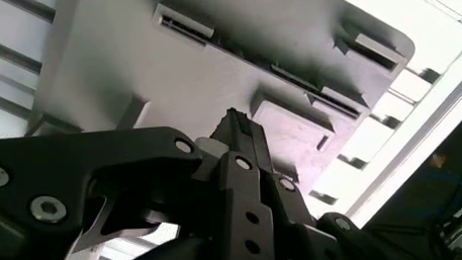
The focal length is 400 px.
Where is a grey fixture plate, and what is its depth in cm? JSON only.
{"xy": [211, 30], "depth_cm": 22.9}
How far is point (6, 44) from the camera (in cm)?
27.1
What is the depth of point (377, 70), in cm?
23.8
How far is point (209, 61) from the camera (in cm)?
26.3
